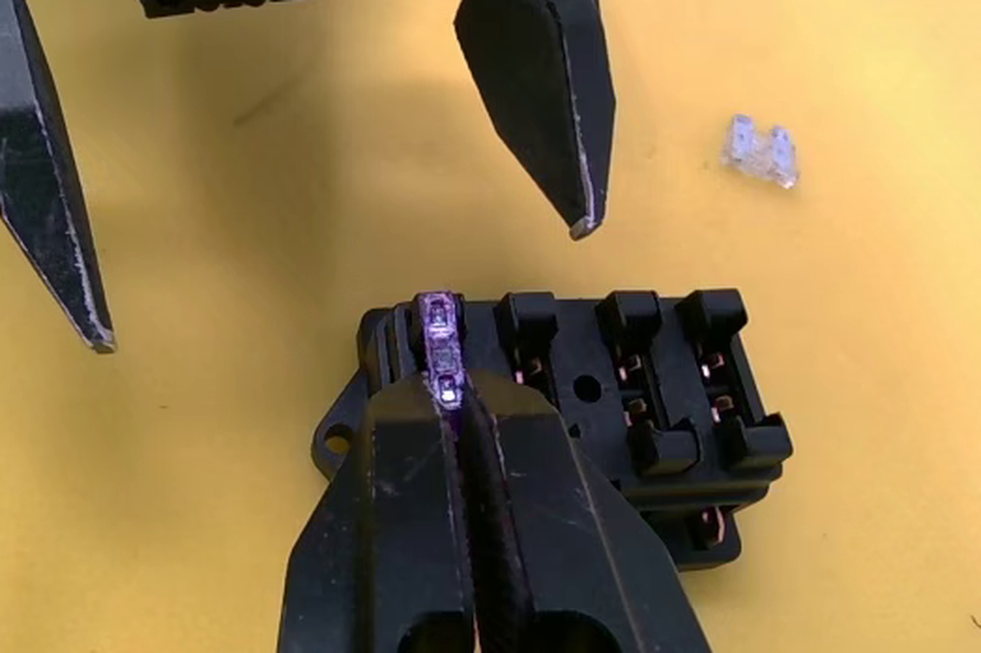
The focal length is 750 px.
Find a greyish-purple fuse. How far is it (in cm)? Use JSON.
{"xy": [437, 332], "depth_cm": 10.7}
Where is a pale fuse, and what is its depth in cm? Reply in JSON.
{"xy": [762, 152], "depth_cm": 19.3}
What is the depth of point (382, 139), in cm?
17.2
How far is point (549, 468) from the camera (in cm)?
7.2
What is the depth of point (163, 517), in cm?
12.5
